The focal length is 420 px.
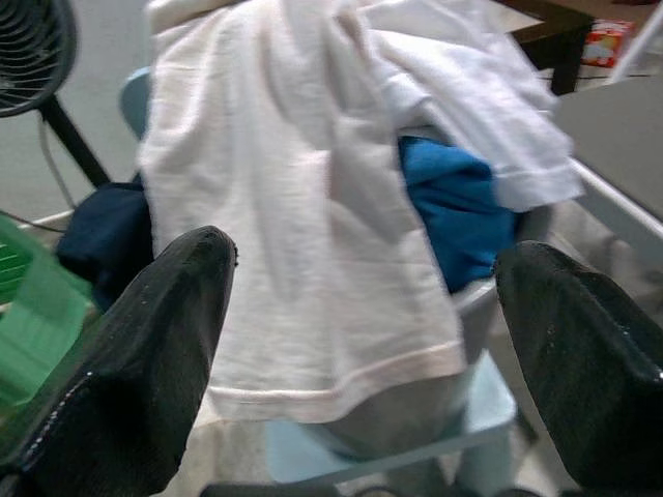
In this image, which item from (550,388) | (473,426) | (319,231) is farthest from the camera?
(473,426)

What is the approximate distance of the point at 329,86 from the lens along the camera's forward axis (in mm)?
206

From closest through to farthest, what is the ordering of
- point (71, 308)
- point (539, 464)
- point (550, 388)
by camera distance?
point (550, 388) < point (539, 464) < point (71, 308)

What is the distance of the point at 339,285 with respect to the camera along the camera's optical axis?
205 millimetres

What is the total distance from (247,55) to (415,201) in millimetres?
113

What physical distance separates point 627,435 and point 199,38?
0.755 feet

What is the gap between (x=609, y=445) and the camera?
0.208 feet

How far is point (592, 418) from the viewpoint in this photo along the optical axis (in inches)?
2.62

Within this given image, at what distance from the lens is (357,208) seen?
205 millimetres

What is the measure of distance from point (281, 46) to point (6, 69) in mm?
580

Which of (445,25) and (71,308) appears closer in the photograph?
(445,25)

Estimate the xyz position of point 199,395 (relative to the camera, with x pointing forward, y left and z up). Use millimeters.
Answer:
(82, 26, -30)

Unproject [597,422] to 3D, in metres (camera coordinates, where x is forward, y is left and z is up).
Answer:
(0.066, -0.041, -0.028)

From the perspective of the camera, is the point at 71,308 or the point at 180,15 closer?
the point at 180,15

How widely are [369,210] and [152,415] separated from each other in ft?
0.51

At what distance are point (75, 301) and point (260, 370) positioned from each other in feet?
3.32

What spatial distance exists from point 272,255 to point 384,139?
0.257 feet

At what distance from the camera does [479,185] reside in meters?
0.21

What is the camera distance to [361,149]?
203 millimetres

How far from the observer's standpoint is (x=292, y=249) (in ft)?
0.66

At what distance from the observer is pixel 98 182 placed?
859 mm

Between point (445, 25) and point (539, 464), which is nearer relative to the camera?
point (445, 25)

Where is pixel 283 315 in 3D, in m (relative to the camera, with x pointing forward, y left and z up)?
(0.206, 0.025, -0.035)
